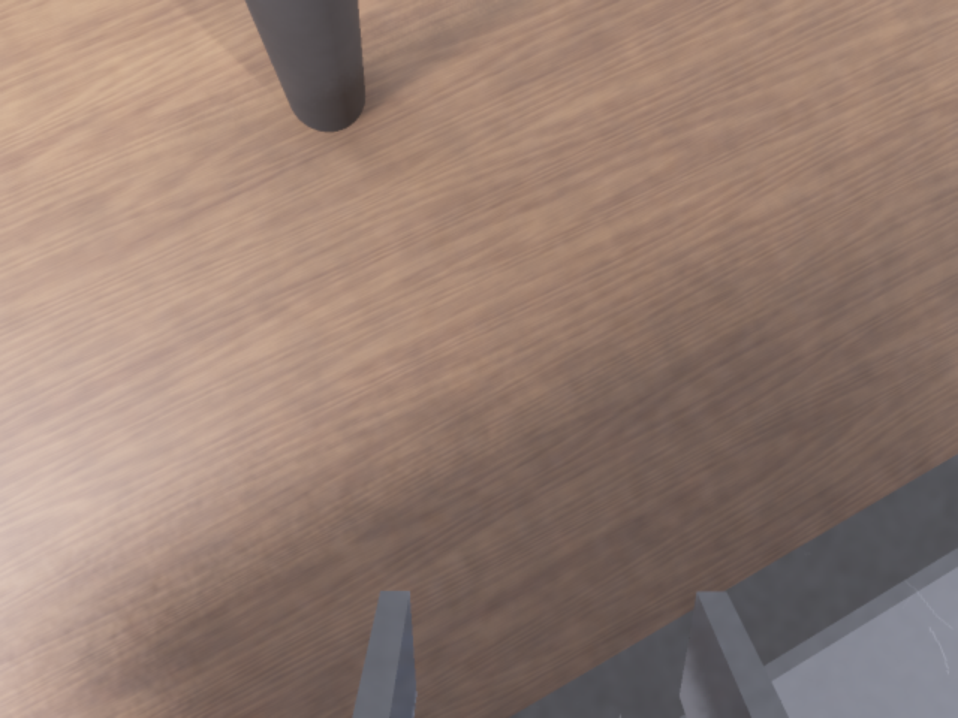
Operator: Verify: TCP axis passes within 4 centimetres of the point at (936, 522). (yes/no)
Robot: no
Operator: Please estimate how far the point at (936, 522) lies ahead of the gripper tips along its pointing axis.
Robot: Close to 4.8 centimetres.
